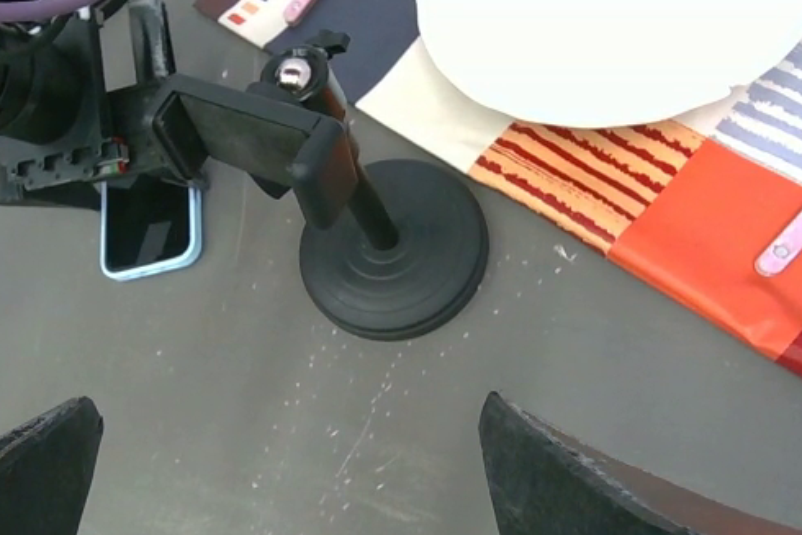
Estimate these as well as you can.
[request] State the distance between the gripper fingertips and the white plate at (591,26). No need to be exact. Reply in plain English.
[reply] 0.33 meters away.
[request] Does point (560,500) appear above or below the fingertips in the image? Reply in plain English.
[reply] In the image, point (560,500) is below the fingertips.
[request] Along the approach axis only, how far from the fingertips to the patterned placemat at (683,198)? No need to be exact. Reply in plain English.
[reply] Approx. 0.19 meters.
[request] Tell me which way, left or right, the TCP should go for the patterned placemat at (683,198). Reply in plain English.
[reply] Pretty sure it's right.
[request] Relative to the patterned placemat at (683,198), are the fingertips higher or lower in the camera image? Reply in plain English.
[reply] In the camera image, the fingertips appear lower than the patterned placemat at (683,198).
